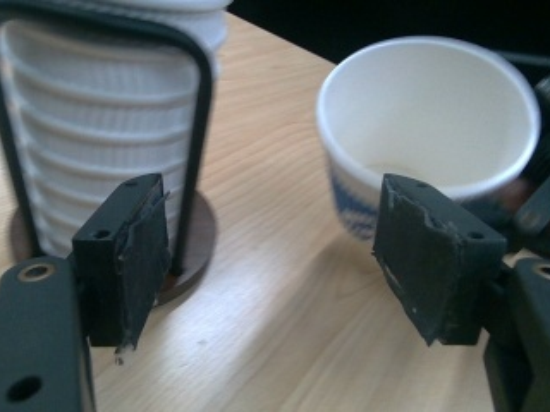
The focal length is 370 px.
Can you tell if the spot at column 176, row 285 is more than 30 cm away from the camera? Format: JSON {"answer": false}
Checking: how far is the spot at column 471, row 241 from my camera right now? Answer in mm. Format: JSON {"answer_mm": 74}
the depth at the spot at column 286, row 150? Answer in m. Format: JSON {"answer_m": 0.323}
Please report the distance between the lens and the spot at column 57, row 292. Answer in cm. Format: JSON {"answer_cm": 6.3}
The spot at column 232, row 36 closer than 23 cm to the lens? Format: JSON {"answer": false}
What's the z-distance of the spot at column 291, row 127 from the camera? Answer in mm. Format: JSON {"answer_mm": 358}
